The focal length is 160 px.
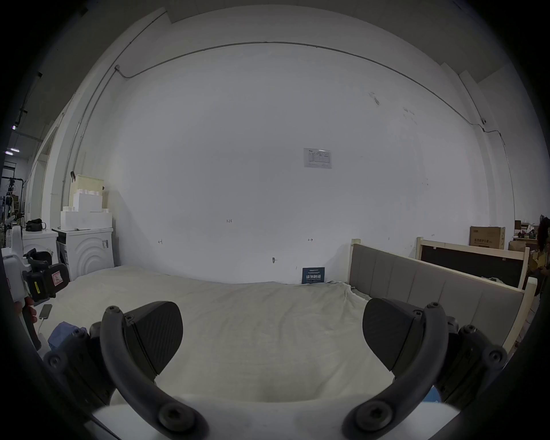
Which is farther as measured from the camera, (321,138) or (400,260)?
(321,138)

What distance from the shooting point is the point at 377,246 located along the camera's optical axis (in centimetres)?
120.4

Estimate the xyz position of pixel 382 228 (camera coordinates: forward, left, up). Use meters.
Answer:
(1.206, -0.919, -0.068)

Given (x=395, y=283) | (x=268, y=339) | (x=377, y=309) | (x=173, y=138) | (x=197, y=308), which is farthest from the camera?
(x=173, y=138)

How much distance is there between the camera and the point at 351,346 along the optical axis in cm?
43.3

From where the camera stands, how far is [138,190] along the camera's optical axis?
1.172 metres

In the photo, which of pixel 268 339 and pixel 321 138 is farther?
pixel 321 138

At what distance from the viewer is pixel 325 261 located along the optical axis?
47.01 inches

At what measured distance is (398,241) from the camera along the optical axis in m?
1.208

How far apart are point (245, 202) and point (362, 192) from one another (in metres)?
0.942

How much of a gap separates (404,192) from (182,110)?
2269mm

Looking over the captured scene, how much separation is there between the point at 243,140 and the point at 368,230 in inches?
49.11

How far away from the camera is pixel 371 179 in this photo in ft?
3.955

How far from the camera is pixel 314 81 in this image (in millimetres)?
1196

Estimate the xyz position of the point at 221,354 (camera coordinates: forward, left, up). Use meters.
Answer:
(0.416, 0.184, -0.461)

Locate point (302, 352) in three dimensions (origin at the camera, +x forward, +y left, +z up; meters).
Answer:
(0.446, -0.096, -0.464)

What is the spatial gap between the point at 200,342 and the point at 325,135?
154.9cm

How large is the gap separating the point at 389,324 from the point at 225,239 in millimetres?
1206

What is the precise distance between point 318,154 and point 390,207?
791mm

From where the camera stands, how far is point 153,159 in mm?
1173

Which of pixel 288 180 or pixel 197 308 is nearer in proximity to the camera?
pixel 197 308

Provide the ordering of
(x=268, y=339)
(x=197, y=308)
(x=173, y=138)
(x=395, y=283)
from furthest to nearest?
(x=173, y=138) > (x=197, y=308) > (x=395, y=283) > (x=268, y=339)

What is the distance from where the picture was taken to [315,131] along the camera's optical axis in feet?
3.928
